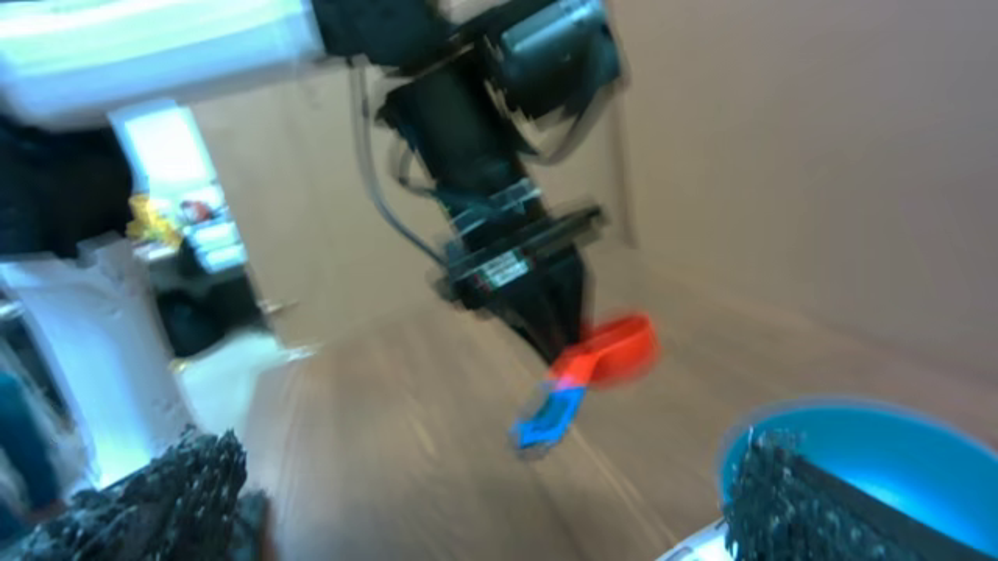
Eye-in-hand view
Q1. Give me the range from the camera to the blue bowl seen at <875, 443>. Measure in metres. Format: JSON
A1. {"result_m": 0.375}

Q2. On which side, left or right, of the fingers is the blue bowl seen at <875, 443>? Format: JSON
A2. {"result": "right"}

